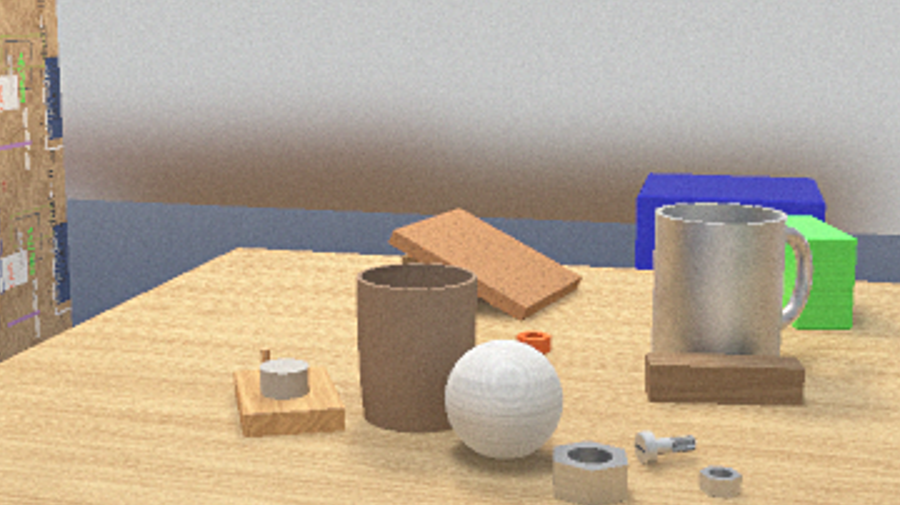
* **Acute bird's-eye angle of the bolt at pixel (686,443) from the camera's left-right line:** 17°
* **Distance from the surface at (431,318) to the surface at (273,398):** 97 millimetres
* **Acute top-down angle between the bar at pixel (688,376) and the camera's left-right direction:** 3°
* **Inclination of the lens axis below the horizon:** 12°
